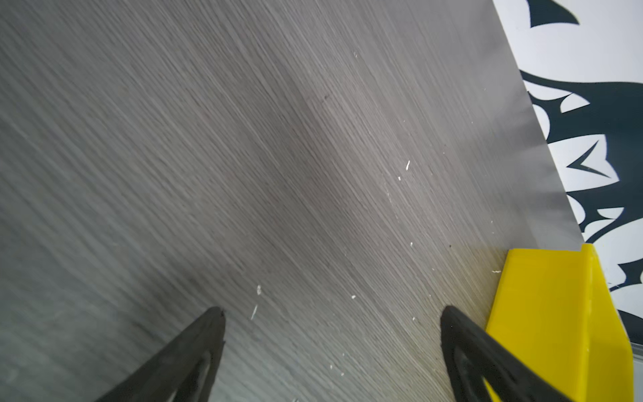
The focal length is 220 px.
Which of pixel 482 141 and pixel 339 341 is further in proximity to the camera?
pixel 482 141

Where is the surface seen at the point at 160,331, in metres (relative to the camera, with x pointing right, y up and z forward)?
(-0.075, -0.057, 0.103)

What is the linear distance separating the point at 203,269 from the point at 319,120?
116 mm

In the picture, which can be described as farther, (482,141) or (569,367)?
(482,141)

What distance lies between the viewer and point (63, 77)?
0.096 metres

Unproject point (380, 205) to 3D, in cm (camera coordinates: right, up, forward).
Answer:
(4.7, -0.6, 18.5)

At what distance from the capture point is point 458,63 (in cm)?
29.2

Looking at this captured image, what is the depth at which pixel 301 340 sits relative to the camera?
13.7cm

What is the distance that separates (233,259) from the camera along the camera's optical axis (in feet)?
0.401

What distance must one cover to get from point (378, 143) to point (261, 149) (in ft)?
0.336

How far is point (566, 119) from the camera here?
43.1 cm

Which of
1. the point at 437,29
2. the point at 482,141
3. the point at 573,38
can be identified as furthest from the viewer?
the point at 573,38

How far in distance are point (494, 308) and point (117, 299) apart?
33.0 centimetres

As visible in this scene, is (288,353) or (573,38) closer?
(288,353)

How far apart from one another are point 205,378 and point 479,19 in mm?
507

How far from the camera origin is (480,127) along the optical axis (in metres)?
0.301

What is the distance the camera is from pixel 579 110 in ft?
1.359

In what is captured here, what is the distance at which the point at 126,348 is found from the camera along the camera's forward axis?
0.315 ft

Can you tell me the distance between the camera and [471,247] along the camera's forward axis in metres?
0.249

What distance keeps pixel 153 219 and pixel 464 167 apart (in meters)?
0.296

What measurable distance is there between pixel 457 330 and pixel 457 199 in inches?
7.75

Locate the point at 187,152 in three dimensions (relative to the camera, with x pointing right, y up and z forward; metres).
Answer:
(-0.071, 0.022, 0.117)

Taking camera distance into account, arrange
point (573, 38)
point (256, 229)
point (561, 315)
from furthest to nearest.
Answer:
point (573, 38)
point (561, 315)
point (256, 229)
